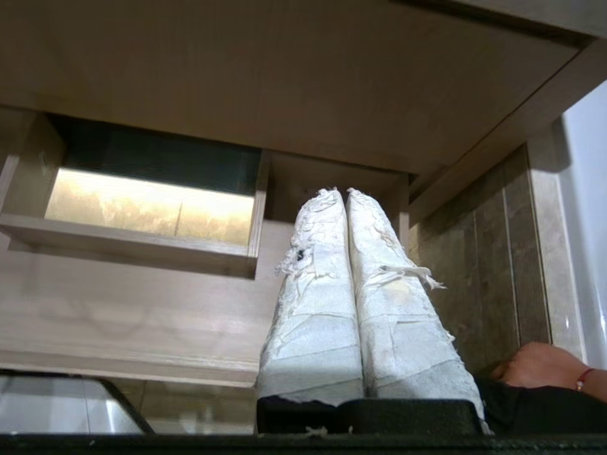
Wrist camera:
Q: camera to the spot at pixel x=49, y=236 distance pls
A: It's roughly 67.9 cm from the lens.
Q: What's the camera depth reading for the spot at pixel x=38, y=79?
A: Looks like 52.4 cm.
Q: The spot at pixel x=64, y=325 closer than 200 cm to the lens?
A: yep
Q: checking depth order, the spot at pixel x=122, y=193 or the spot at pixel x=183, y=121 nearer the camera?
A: That's the spot at pixel x=183, y=121.
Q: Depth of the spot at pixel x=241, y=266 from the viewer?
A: 76.8 cm, roughly.
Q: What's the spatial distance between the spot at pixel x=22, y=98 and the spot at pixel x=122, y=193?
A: The distance is about 30.7 cm.
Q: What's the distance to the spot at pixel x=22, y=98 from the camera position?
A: It's 56.3 cm away.
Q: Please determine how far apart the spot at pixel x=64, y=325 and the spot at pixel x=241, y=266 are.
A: Looks like 31.2 cm.
